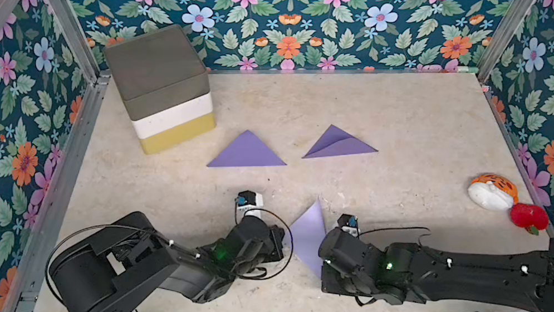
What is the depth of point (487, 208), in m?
0.924
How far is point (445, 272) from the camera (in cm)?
55.1
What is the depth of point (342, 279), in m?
0.737
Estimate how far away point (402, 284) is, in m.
0.586
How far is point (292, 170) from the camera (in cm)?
102.0
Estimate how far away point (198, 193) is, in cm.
97.9
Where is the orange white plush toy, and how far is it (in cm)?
(490, 191), 90.8 cm
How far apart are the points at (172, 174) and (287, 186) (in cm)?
28.6
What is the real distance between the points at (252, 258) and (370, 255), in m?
0.212
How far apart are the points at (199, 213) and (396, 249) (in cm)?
47.3
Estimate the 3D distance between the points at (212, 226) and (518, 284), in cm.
62.1
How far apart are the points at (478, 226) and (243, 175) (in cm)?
55.4
